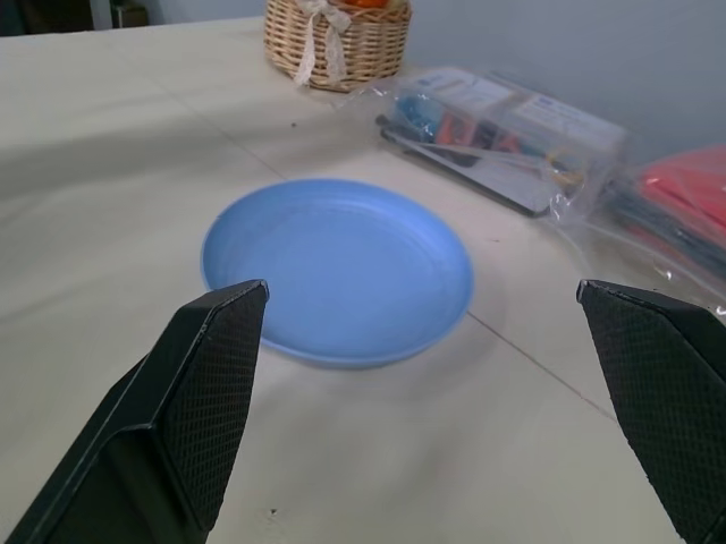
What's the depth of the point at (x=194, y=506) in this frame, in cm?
Looks like 6.6 centimetres.
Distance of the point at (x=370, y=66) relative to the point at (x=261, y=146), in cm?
~22.0 centimetres
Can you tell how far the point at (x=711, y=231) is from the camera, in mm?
The point at (x=711, y=231) sits about 369 millimetres away.
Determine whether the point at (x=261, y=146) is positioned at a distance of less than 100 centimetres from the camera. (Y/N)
Y
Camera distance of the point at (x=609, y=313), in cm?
9.0 centimetres from the camera.
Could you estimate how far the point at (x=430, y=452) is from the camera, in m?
Roughly 0.234 metres from the viewpoint.
